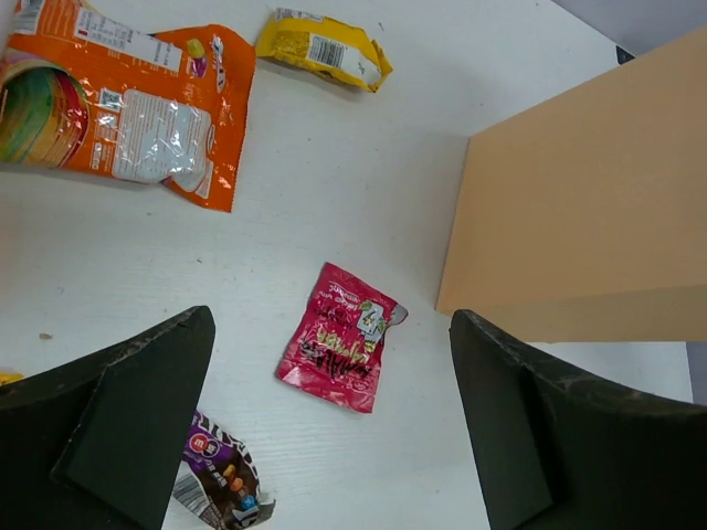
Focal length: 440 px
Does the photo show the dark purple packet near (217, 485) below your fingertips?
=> Yes.
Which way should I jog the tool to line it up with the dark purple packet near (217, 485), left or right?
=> Looks like left.
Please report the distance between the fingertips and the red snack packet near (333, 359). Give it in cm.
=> About 21.5cm straight-line.
